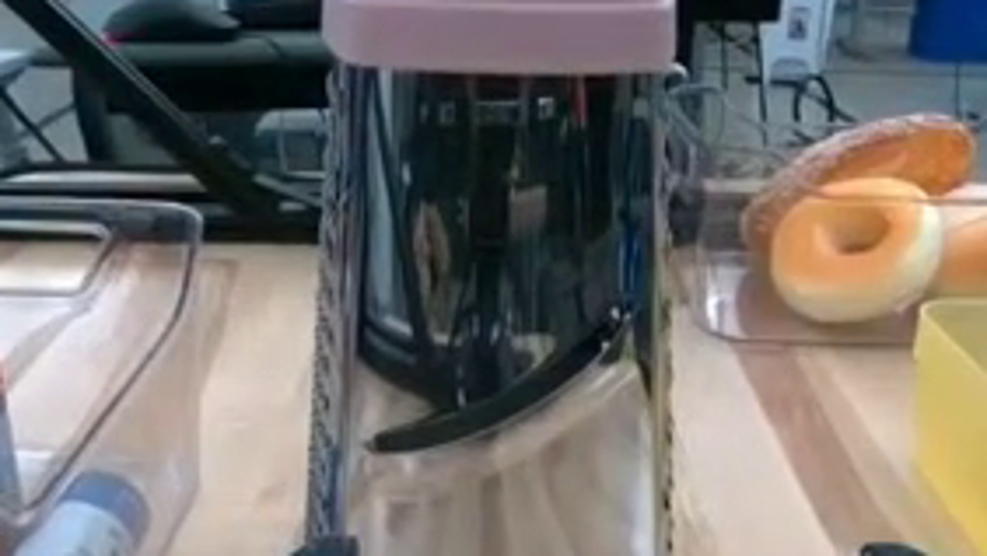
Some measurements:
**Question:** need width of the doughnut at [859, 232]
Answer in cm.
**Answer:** 8.6

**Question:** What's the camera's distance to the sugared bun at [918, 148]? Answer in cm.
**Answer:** 62.1

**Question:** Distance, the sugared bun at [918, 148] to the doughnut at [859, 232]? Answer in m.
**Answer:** 0.063

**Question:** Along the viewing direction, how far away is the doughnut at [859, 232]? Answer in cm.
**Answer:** 60.6

